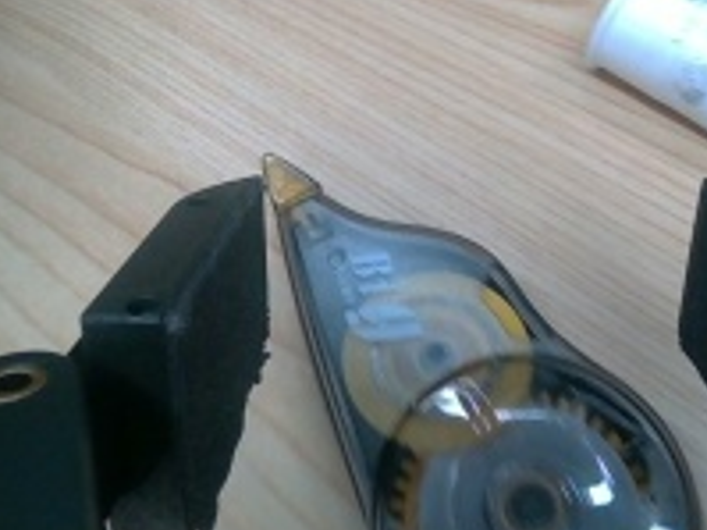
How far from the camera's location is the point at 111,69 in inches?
7.02

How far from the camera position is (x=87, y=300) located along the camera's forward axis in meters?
0.151

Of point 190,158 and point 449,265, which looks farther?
point 190,158

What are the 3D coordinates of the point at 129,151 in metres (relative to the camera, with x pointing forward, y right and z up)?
(0.167, -0.048, 0.025)

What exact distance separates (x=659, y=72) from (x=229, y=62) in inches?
3.74

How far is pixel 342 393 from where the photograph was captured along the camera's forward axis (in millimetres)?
128

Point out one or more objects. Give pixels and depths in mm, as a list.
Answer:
- correction tape dispenser [484,435]: 120 mm

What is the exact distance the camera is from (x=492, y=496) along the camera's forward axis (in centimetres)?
11.6

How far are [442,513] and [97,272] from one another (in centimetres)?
8.1

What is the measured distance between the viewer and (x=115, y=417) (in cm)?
7.4

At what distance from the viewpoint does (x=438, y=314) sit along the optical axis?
129 millimetres

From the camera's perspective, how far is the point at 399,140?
16.4 cm

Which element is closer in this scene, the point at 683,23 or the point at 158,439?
the point at 158,439

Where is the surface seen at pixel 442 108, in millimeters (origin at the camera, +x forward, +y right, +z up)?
(168, 20, 35)

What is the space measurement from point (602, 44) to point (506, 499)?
9.5cm

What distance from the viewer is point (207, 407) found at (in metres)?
0.080

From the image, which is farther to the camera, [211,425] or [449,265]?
[449,265]

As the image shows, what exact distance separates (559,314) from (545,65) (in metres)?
0.062
